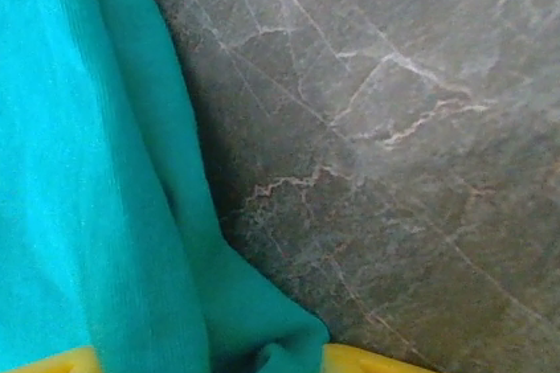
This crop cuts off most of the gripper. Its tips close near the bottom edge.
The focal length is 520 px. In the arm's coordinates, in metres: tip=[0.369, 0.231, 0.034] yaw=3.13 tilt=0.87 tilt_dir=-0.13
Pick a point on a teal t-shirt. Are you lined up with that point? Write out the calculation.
Teal t-shirt: pixel (9, 154)
Where the gripper would land, going straight down: (215, 368)
Offset right in the picture ~ -0.092 m
Offset up in the picture ~ 0.017 m
Picture right, in the arm's axes = (cos(yaw), sin(yaw)) = (cos(3.13), sin(3.13)) = (-1.000, 0.012)
Picture up, in the arm's axes = (-sin(yaw), cos(yaw)) = (-0.012, -1.000)
Move = offset right * picture right + offset up * picture up = -0.092 * (-1.000, 0.012) + 0.017 * (-0.012, -1.000) = (0.092, -0.018) m
Goal = tip + move = (0.369, 0.231) + (0.092, -0.018) = (0.461, 0.213) m
Length of the move = sqrt(0.092**2 + (-0.018)**2) = 0.094 m
Lined up (within 0.02 m)? 0.094 >= 0.02, so no
